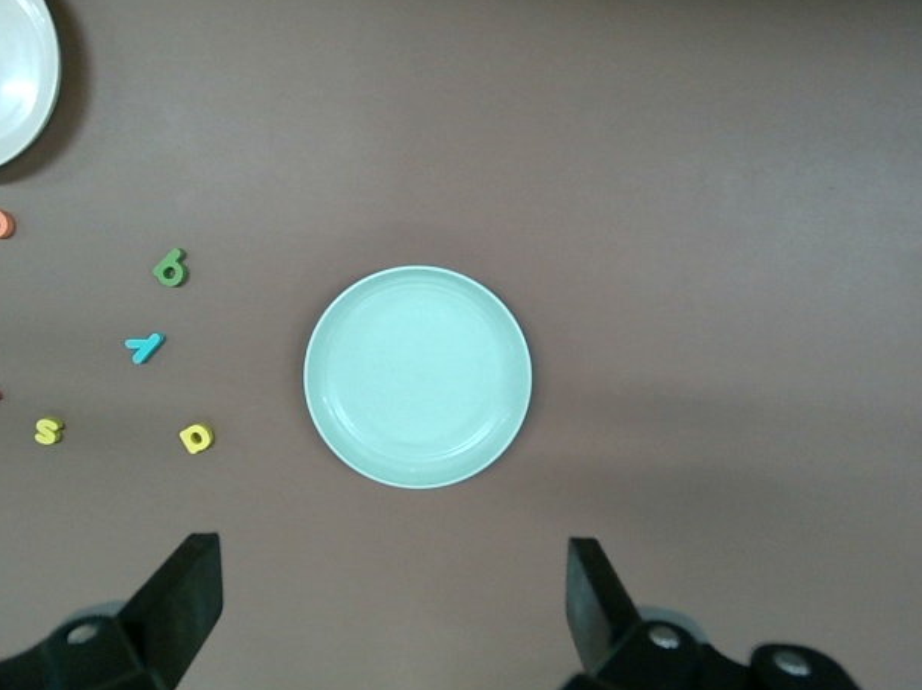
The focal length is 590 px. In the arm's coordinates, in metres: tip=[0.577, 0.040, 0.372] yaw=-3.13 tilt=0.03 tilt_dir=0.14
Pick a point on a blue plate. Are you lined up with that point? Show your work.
Blue plate: pixel (419, 367)
Spot straight below the gripper: (433, 353)
Gap right in the picture ≈ -0.012 m
Gap up in the picture ≈ -0.014 m
Picture right, in the arm's axes = (cos(yaw), sin(yaw)) = (cos(-3.13), sin(-3.13)) = (-1.000, -0.012)
Picture up, in the arm's axes = (-sin(yaw), cos(yaw)) = (0.012, -1.000)
Move = gap right · picture right + gap up · picture up = -0.012 · (-1.000, -0.012) + (-0.014) · (0.012, -1.000) = (0.012, 0.014) m
Target = tip + move = (0.577, 0.040) + (0.012, 0.014) = (0.589, 0.054) m
Length of the move = √(0.012² + 0.014²) = 0.018 m
Lined up (within 0.02 m)? 0.018 < 0.02, so yes
